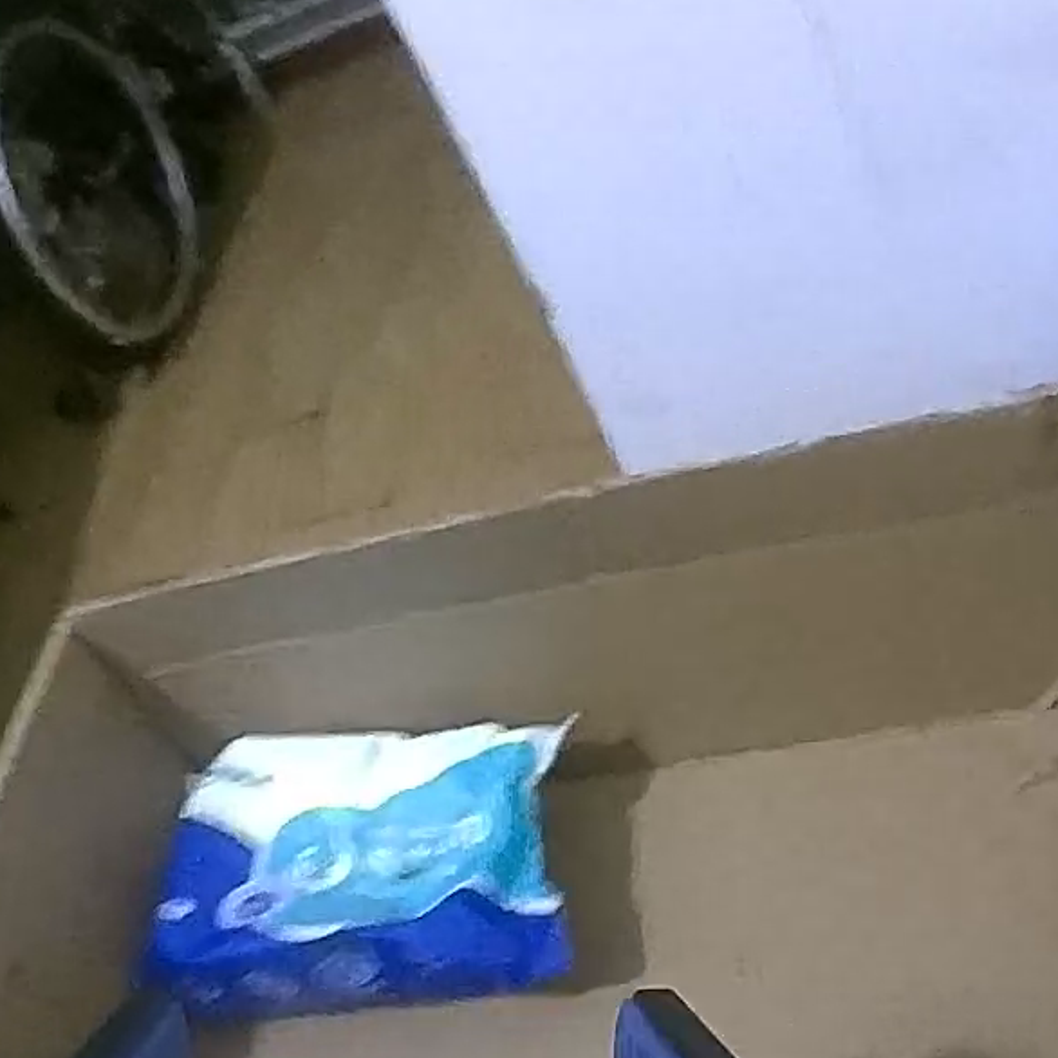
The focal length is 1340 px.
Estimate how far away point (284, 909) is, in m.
0.377
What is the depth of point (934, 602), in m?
0.335
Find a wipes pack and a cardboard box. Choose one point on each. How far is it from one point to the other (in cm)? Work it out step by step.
Wipes pack: pixel (369, 865), depth ≈ 37.7 cm
Cardboard box: pixel (860, 800), depth ≈ 36.8 cm
Difference across the image ≈ 14.2 cm
Depth difference = 37.7 − 36.8 = 0.9 cm
Distance = √(difference across the image² + depth difference²) = √(14.2² + 0.9²) = 14.2 cm
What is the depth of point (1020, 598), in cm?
32.7
